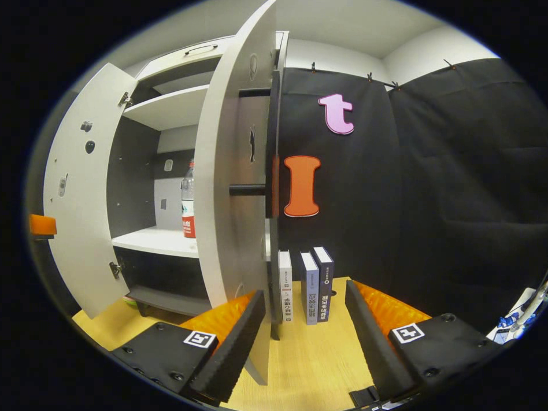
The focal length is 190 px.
### Which one's nearer, the spot at (x=374, y=262) or the spot at (x=237, y=334)?
The spot at (x=237, y=334).

### Camera-to-spot at (x=378, y=79) range?
76.7 centimetres.

### What distance is the spot at (x=395, y=208) from the camera at?
77.4 centimetres.

### What's the range from the camera to the spot at (x=208, y=285)?
11.7 centimetres.

